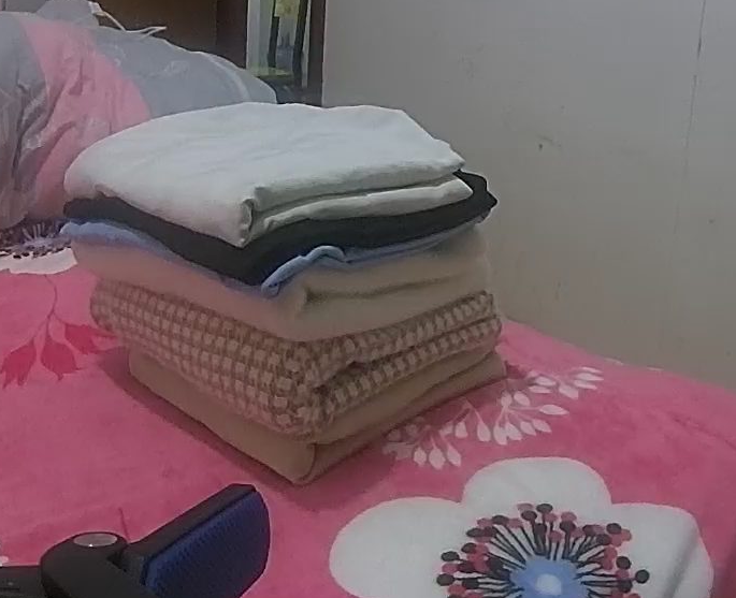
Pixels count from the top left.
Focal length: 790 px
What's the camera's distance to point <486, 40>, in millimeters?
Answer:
1661
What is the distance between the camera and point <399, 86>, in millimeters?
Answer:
1961
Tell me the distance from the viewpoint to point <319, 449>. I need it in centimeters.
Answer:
54.0
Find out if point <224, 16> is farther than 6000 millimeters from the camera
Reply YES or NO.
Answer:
NO
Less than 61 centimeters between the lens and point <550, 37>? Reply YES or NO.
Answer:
NO
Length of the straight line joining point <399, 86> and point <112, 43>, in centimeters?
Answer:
92.8
